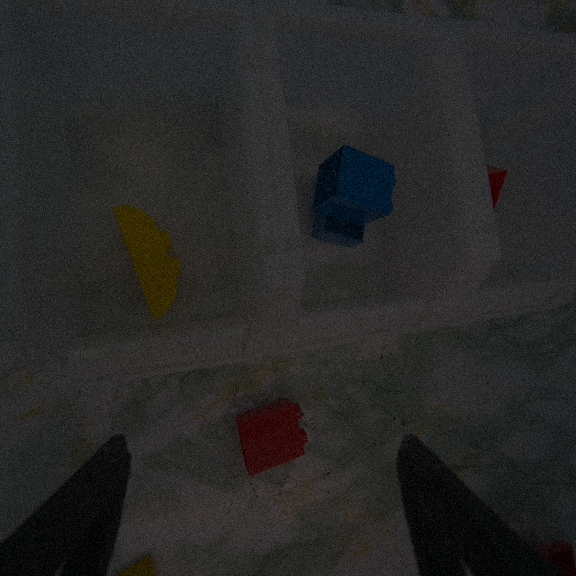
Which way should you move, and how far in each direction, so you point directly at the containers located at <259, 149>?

Right 0.2 centimetres, up 6.5 centimetres.

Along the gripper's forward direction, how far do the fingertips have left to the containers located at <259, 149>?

10.6 centimetres.

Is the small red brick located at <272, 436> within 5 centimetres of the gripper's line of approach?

No.

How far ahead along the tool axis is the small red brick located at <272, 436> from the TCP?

7.9 centimetres.

